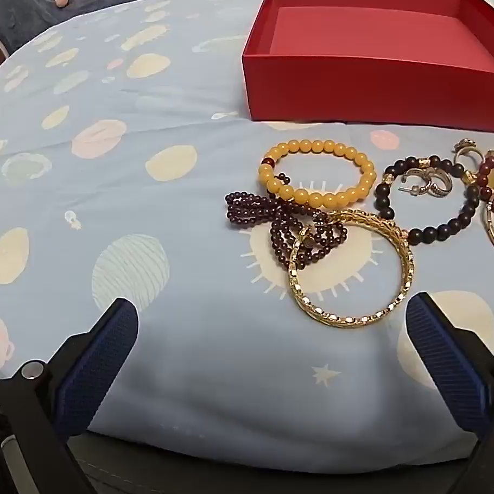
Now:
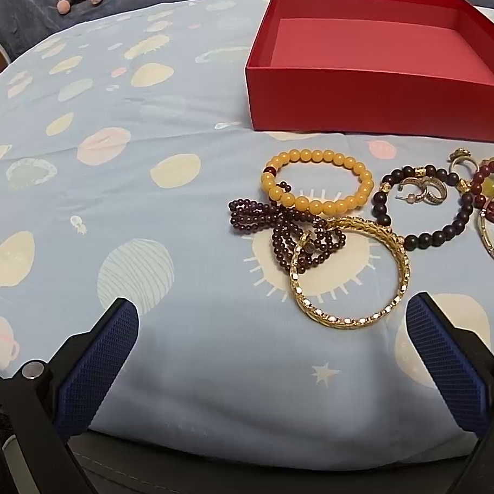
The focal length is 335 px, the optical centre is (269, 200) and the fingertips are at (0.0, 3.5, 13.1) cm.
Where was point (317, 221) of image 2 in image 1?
[317, 215]
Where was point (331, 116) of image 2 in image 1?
[331, 106]
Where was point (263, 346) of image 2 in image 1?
[262, 345]
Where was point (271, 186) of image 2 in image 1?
[269, 178]
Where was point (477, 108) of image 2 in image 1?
[482, 98]
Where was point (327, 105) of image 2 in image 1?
[327, 94]
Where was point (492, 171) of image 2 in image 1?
out of view
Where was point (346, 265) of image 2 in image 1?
[347, 261]
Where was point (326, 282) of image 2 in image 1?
[327, 279]
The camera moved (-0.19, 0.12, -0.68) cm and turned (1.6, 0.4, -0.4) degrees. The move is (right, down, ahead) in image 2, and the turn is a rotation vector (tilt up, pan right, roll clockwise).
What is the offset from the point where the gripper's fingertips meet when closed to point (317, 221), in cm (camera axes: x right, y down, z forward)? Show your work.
Match in image 1: (317, 215)
Lens distortion: small
With the camera's turn undone = (317, 215) rotated by (-1.6, -0.4, 0.4) degrees = (315, 225)
Shift in y = 225 - 221 = 4 px, too small to triangulate
Depth by eye ≈ 16.6 cm
Right of the camera = (x - centre x) · depth / focal length = (317 - 269) · 16.6 / 335 = 2.4 cm
Down from the camera = (y - centre y) · depth / focal length = (221 - 200) · 16.6 / 335 = 1.0 cm
Offset = (right, down, depth) - fingertips = (2.4, 1.0, 16.6) - (0.0, 3.5, 13.1) = (2.4, -2.5, 3.5) cm
Would the fingertips close on that exact spot? no
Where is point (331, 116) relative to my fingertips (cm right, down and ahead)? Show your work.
Match in image 1: (331, 106)
Lens distortion: small
With the camera's turn undone = (331, 106) rotated by (-1.6, -0.4, 0.4) degrees = (329, 117)
Shift in x = 329 - 331 = -2 px, too small to triangulate
Depth by eye ≈ 21.7 cm
Right of the camera ≈ 4.1 cm
Down from the camera ≈ -5.6 cm
Offset = (right, down, depth) - fingertips = (4.1, -5.6, 21.7) - (0.0, 3.5, 13.1) = (4.1, -9.1, 8.6) cm
Would the fingertips close on that exact spot? no
